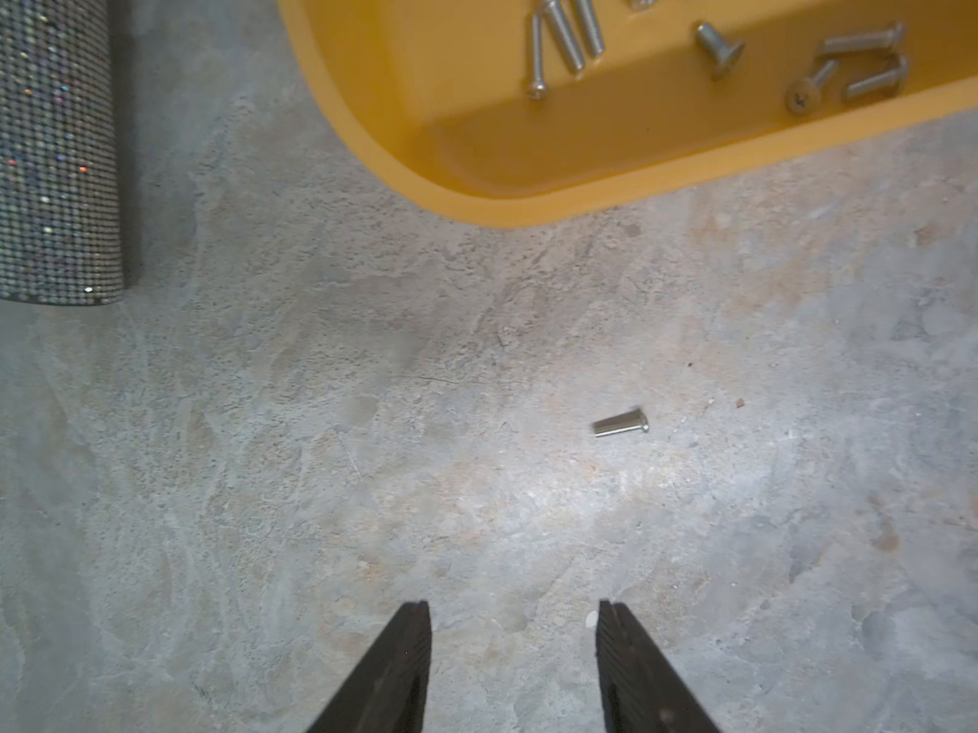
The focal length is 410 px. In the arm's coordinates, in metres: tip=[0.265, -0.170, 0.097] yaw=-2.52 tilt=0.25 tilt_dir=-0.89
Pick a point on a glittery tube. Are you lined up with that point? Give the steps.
Glittery tube: at (36, 240)
Where the gripper would land: (522, 458)
Error right in the image: about -0.157 m
Error up in the image: about 0.084 m
Image right, in the arm's axes = (cos(yaw), sin(yaw)) = (cos(-2.52), sin(-2.52)) = (-0.813, -0.582)
Image up, in the arm's axes = (-sin(yaw), cos(yaw)) = (0.582, -0.813)
Move = error right * image right + error up * image up = -0.157 * (-0.813, -0.582) + 0.084 * (0.582, -0.813) = (0.177, 0.023) m
Target = tip + move = (0.265, -0.170) + (0.177, 0.023) = (0.442, -0.147) m
Length of the move = sqrt(0.177^2 + 0.023^2) = 0.178 m
Lined up (within 0.02 m)? 0.178 >= 0.02, so no
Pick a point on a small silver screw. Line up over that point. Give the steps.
Small silver screw: at (725, 52)
Where the gripper would land: (522, 458)
Error right in the image: about 0.069 m
Error up in the image: about 0.140 m
Image right, in the arm's axes = (cos(yaw), sin(yaw)) = (cos(-2.52), sin(-2.52)) = (-0.813, -0.582)
Image up, in the arm's axes = (-sin(yaw), cos(yaw)) = (0.582, -0.813)
Move = error right * image right + error up * image up = 0.069 * (-0.813, -0.582) + 0.140 * (0.582, -0.813) = (0.025, -0.154) m
Target = tip + move = (0.265, -0.170) + (0.025, -0.154) = (0.290, -0.324) m
Length of the move = sqrt(0.025^2 + (-0.154)^2) = 0.156 m
Already lined up (within 0.02 m)? 0.156 >= 0.02, so no
